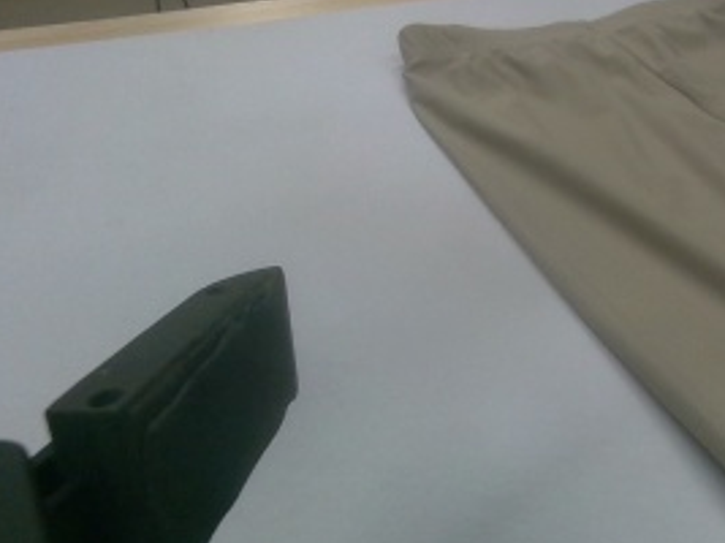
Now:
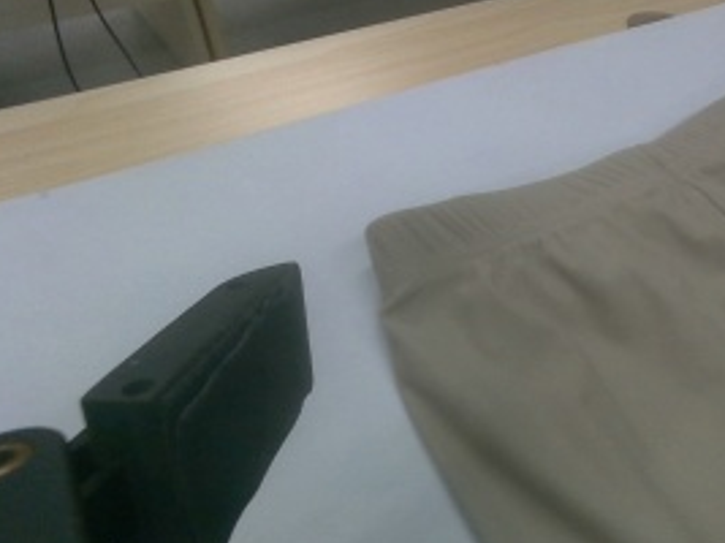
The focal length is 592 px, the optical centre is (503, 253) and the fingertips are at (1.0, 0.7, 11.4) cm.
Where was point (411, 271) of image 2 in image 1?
[423, 51]
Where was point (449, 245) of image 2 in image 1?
[446, 44]
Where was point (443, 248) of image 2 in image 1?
[443, 45]
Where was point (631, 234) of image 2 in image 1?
[560, 52]
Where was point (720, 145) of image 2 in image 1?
[632, 20]
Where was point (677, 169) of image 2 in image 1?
[599, 29]
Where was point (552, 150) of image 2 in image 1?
[521, 22]
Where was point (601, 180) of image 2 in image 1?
[547, 30]
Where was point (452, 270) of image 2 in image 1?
[447, 55]
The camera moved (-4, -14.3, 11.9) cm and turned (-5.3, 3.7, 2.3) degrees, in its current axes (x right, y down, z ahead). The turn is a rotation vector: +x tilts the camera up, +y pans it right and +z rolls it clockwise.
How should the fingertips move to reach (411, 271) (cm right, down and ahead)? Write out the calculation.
In image 1: (423, 51)
Lens distortion: small
Corrected for the turn = (423, 51) rotated by (5.3, -3.7, -2.3) degrees = (370, -11)
Disparity in y = -11 - 271 = -282 px
Pixels from centre = -11 - 253 = -264 px
Depth = (focal length × move down - pixels from centre × move ahead) / disparity = (592 × (-14.3) - (-264) × 11.9) / (-282) = (-8465.6 - (-3141.6)) / (-282) = -5324 / (-282) = 18.9 cm
Right of the camera = (x - centre x) × depth / focal length = (411 - 503) × 18.9 / 592 = -2.9 cm
Down from the camera = (y - centre y) × depth / focal length = (271 - 253) × 18.9 / 592 = 0.6 cm
Offset = (right, down, depth) - fingertips = (-2.9, 0.6, 18.9) - (1.0, 0.7, 11.4) = (-3.9, -0.1, 7.5) cm
Would the fingertips close on that exact spot? no
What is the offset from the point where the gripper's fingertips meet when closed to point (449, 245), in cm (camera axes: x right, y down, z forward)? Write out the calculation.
In image 1: (446, 44)
Lens distortion: small
Corrected for the turn = (446, 44) rotated by (5.3, -3.7, -2.3) degrees = (394, -19)
Disparity in y = -19 - 245 = -264 px
Pixels from centre = -19 - 253 = -272 px
Depth = (focal length × move down - pixels from centre × move ahead) / disparity = (592 × (-14.3) - (-272) × 11.9) / (-264) = (-8465.6 - (-3236.8)) / (-264) = -5228.8 / (-264) = 19.8 cm
Right of the camera = (x - centre x) × depth / focal length = (449 - 503) × 19.8 / 592 = -1.8 cm
Down from the camera = (y - centre y) × depth / focal length = (245 - 253) × 19.8 / 592 = -0.3 cm
Offset = (right, down, depth) - fingertips = (-1.8, -0.3, 19.8) - (1.0, 0.7, 11.4) = (-2.8, -1.0, 8.4) cm
Would the fingertips close on that exact spot? no
